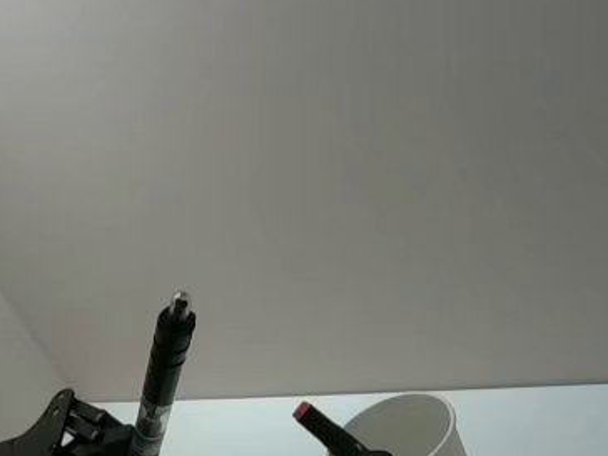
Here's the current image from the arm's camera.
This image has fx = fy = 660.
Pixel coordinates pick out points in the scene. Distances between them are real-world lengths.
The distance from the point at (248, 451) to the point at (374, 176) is 343 mm.
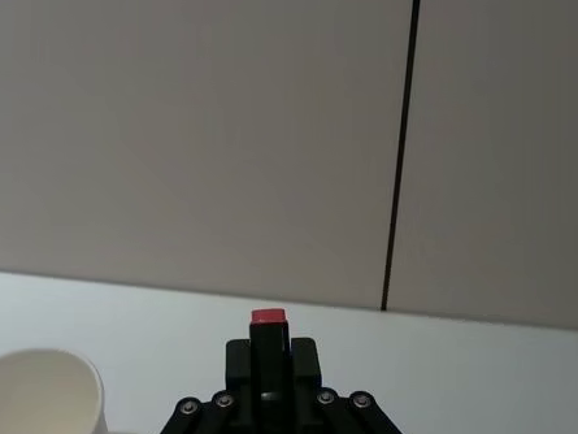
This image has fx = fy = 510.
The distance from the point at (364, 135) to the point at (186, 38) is 130 mm.
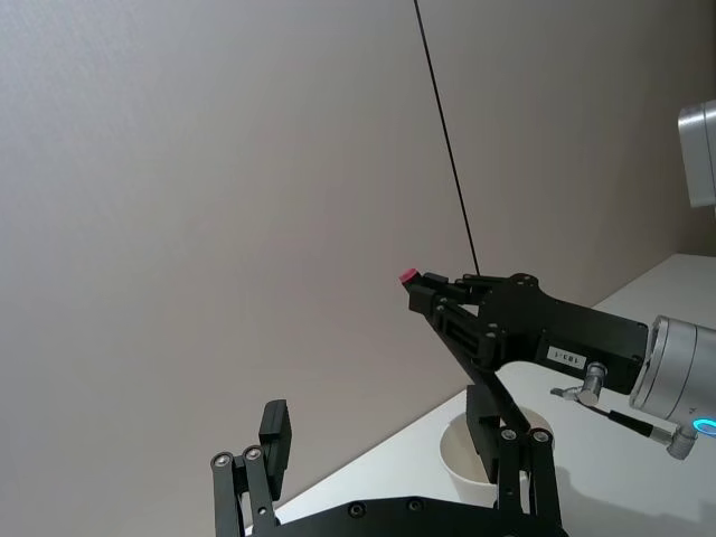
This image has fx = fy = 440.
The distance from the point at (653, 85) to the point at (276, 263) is 623 mm.
